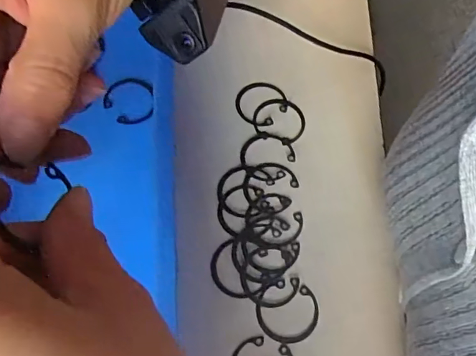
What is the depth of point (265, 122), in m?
0.319
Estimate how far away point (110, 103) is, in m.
0.316
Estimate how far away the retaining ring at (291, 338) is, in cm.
26.7
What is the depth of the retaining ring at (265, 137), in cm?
30.9
